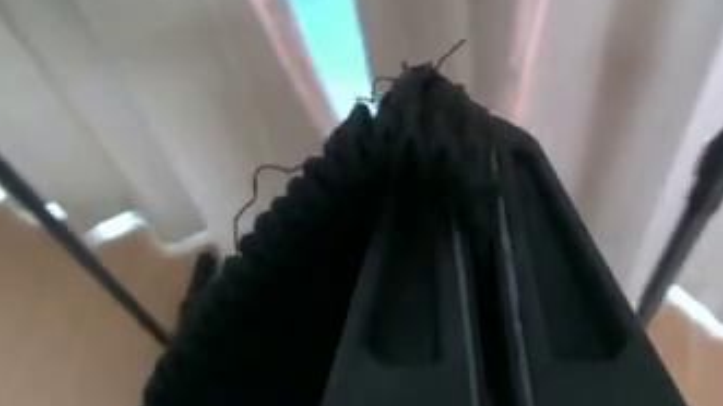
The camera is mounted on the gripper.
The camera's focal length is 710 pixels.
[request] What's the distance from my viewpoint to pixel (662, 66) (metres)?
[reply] ~0.727 metres.
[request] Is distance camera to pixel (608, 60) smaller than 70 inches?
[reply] Yep.
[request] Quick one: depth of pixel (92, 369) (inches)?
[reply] ~54.8 inches.
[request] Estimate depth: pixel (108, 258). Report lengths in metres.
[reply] ~1.513 metres.
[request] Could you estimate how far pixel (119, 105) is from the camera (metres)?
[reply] ~1.068 metres.
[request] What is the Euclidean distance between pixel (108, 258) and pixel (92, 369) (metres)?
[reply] ~0.235 metres.
